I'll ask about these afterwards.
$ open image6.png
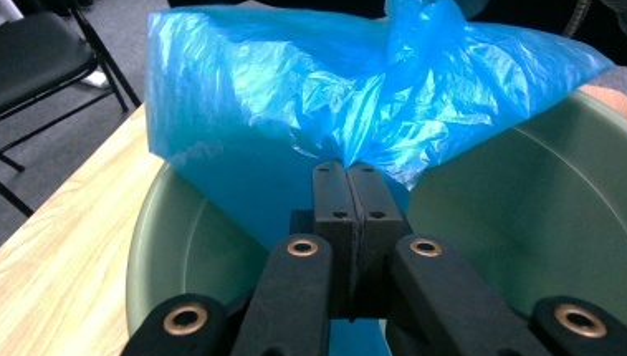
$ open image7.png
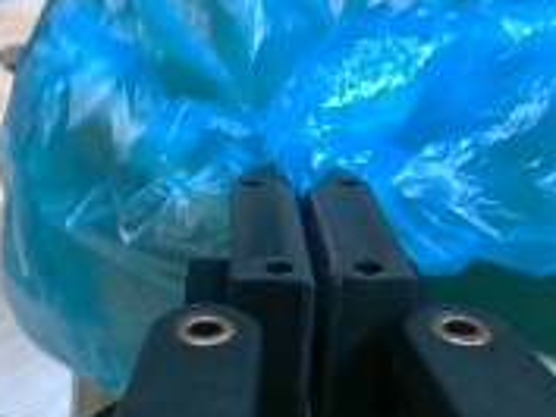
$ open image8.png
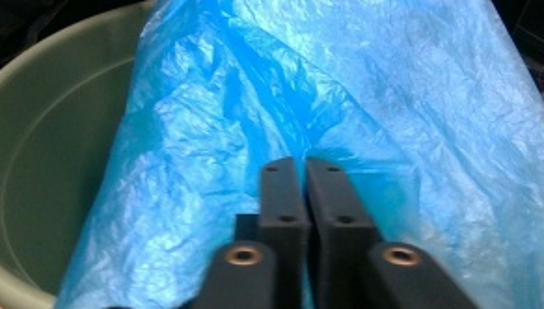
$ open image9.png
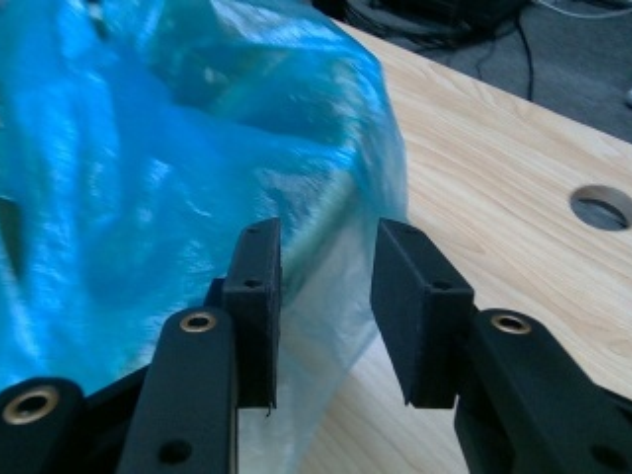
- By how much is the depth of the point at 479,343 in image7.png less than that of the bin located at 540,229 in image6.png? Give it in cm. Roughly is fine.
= 13
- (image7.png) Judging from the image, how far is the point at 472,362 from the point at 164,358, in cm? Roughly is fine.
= 3
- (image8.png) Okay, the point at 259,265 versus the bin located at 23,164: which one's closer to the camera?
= point at 259,265
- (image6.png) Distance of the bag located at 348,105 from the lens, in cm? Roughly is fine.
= 12
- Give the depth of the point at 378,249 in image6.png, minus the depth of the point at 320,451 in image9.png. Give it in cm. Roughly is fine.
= -18
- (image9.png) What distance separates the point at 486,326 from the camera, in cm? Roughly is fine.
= 7
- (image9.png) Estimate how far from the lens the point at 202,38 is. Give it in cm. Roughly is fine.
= 22
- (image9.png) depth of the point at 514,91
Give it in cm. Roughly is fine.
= 142
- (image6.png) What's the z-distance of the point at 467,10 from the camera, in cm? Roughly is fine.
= 17
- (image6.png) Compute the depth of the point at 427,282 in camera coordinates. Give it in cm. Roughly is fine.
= 6
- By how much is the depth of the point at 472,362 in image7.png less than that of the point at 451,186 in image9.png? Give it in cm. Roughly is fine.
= 32
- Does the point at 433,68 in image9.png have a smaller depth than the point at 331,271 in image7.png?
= no
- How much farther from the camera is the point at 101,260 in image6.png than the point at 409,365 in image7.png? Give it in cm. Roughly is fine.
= 28
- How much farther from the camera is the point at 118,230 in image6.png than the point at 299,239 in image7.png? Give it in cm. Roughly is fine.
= 28
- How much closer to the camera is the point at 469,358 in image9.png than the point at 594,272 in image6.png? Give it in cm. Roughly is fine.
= 10
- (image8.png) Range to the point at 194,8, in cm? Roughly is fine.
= 17
